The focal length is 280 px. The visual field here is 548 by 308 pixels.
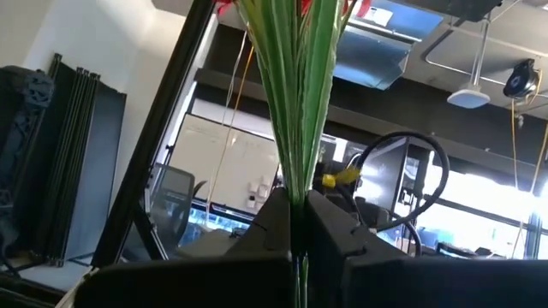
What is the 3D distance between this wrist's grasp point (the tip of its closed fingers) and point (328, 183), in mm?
308

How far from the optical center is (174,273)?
35 millimetres

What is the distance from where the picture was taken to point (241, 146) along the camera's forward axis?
3401mm

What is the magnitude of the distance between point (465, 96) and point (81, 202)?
3538 mm

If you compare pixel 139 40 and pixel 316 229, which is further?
pixel 139 40

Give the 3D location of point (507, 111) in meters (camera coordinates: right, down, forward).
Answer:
(2.977, -0.556, 3.609)

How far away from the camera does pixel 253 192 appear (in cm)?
330.1

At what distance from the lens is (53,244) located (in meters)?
2.445

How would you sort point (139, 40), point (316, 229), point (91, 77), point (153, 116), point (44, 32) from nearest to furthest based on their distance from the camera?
point (316, 229), point (153, 116), point (44, 32), point (91, 77), point (139, 40)

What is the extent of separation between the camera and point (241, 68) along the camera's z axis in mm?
3651

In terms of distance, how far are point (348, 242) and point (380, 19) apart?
2981mm

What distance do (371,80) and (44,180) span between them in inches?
138.68

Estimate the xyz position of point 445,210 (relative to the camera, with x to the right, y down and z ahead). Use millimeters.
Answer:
(2018, 680, 3365)

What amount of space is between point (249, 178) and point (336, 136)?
1.219 meters

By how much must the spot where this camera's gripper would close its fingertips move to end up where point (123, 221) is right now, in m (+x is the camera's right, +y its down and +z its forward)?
(-0.286, 0.100, 0.381)

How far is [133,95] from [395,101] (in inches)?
126.09

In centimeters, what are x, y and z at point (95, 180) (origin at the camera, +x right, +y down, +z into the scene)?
(-178.7, 26.1, 268.5)

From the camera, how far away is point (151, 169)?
0.511 metres

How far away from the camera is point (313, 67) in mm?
98

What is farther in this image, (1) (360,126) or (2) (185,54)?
(1) (360,126)

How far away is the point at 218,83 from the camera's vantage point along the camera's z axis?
3.606m

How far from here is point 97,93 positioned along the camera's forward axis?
2542mm

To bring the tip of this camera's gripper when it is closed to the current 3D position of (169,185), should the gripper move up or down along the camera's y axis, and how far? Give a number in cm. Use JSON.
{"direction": "down", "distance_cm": 26.2}

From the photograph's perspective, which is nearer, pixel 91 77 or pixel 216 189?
pixel 91 77

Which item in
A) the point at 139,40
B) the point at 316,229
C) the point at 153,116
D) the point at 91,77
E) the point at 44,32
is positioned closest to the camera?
the point at 316,229

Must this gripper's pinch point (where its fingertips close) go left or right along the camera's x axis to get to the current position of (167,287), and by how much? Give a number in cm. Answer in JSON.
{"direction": "left", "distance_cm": 2.5}

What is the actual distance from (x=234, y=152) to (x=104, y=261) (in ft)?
9.567
